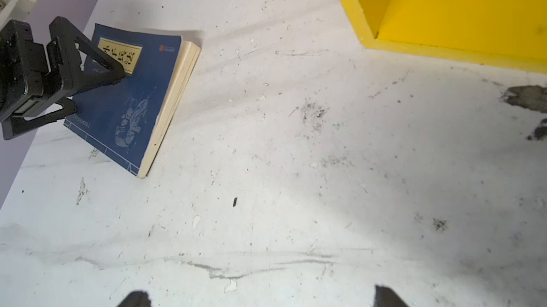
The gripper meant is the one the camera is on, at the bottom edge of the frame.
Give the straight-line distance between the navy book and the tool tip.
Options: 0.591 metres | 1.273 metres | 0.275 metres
0.275 metres
